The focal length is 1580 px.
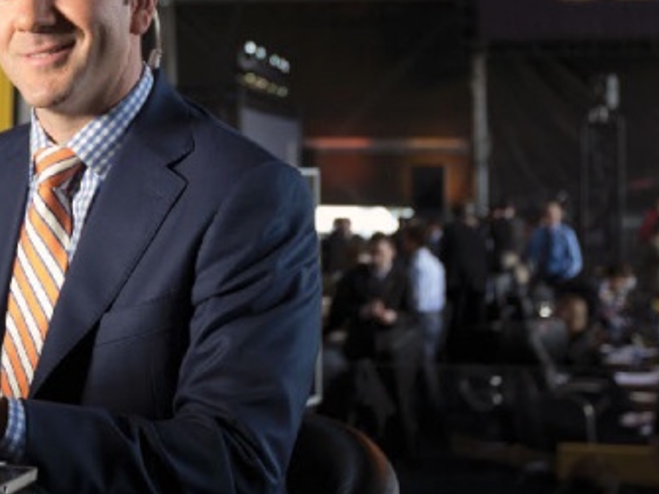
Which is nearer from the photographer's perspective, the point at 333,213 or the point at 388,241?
the point at 388,241

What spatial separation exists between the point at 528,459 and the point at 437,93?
11.8m

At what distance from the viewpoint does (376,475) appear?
6.17 feet

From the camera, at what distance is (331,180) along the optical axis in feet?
52.8

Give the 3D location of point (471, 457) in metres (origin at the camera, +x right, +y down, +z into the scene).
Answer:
(0.39, 0.59, 4.50)

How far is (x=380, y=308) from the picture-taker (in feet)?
26.1

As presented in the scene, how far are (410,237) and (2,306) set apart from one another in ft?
22.6

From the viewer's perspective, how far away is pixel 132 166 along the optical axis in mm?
1715

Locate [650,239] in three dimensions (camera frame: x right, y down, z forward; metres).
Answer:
(2.09, -0.05, 10.72)

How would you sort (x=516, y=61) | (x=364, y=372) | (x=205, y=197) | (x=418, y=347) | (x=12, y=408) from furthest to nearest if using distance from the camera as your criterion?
(x=516, y=61), (x=418, y=347), (x=364, y=372), (x=205, y=197), (x=12, y=408)

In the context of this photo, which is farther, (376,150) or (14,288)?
(376,150)

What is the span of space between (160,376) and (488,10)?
403 inches

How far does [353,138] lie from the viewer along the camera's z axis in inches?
632

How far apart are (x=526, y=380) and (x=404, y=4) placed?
1187 centimetres

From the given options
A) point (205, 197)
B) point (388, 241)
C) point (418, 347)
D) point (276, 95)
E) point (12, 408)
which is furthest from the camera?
point (276, 95)

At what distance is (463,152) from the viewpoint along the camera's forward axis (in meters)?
15.6

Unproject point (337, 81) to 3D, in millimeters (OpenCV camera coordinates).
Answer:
(72, -1668, 16088)

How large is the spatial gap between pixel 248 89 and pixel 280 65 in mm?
4119

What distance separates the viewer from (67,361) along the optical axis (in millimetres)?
1652

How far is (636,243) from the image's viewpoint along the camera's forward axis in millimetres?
15022

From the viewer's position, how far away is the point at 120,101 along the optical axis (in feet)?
5.80

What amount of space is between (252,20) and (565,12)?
16.5 feet

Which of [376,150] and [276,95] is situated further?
[376,150]
